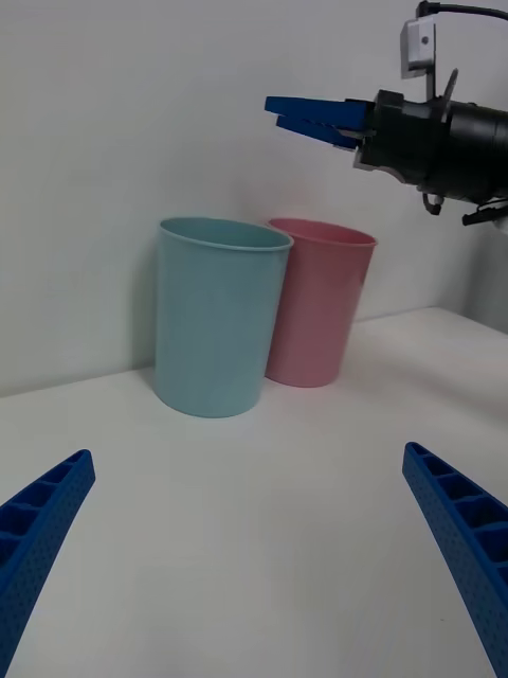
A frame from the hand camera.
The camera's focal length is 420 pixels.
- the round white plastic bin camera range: no round white plastic bin in this image
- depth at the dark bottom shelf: not in view
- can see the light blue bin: yes
